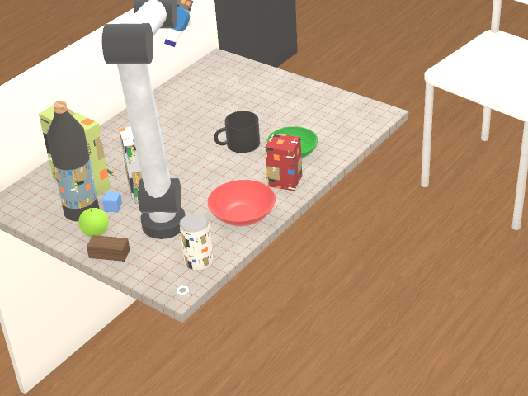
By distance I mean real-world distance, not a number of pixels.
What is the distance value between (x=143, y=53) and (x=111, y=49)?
65 millimetres

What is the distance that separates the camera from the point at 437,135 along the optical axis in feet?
12.803

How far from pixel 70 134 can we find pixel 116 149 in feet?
1.263

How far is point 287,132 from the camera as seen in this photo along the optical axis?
270.8cm

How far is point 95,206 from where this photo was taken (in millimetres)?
2498

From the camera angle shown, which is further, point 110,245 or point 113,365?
point 113,365

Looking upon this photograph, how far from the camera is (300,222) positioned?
3.525 m

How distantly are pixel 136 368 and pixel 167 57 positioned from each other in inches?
36.36

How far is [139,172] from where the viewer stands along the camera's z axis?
2.483m

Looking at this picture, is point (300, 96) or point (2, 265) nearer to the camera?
point (2, 265)

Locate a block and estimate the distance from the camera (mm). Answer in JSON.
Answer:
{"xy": [108, 247], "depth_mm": 2346}

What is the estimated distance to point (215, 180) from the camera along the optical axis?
2598 mm

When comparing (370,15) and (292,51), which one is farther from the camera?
(370,15)

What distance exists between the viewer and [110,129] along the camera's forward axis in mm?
2816

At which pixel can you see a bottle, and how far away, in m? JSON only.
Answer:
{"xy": [71, 163], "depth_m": 2.389}

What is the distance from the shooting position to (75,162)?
7.845 ft

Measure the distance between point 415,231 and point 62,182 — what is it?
1.437 meters

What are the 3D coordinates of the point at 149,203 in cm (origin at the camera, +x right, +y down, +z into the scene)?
(-26.7, 1.3, 237.0)

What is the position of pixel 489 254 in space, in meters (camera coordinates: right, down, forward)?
(0.741, 0.186, 3.337)
